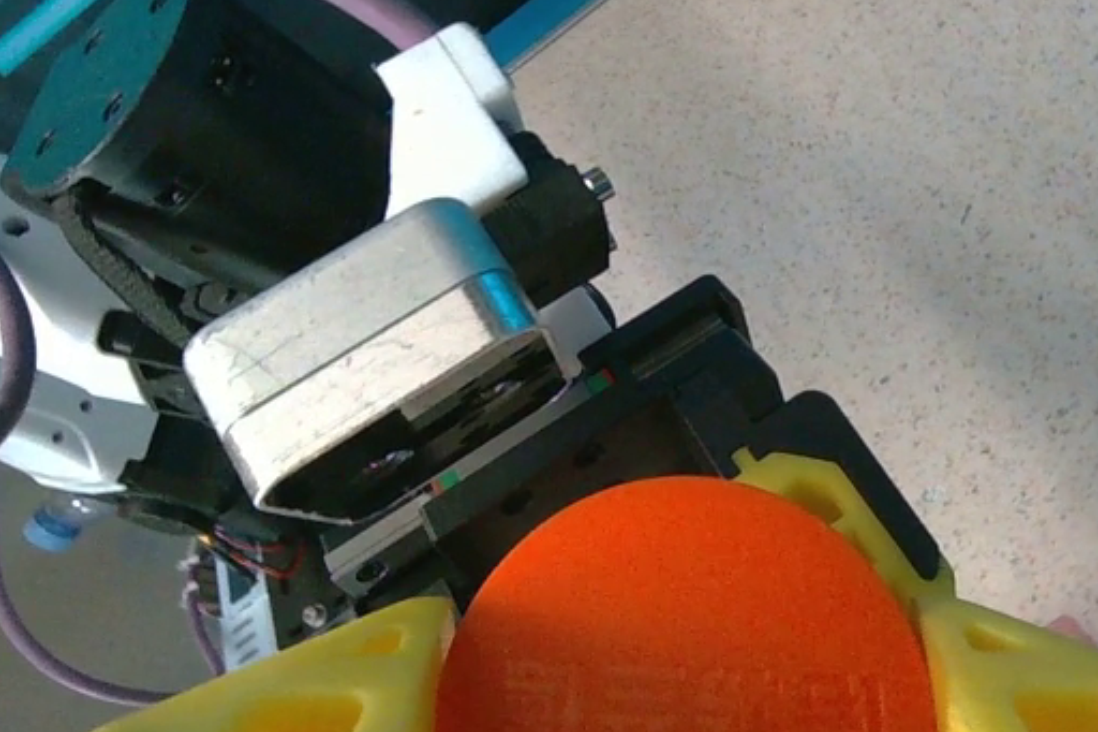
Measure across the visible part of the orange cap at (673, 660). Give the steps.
Real size ≈ 4.6 cm
Endpoints: (447, 660), (923, 660)
Size in the image = 923 − 447 = 476 px
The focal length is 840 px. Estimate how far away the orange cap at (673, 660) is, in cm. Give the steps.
Depth = focal length × real size ÷ size in the image = 840 × 4.6 ÷ 476 = 8.1 cm
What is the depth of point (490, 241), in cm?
11.1
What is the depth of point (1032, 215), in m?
0.438
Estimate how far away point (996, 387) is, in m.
0.409
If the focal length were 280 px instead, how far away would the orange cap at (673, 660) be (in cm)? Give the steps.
Depth = focal length × real size ÷ size in the image = 280 × 4.6 ÷ 476 = 2.7 cm
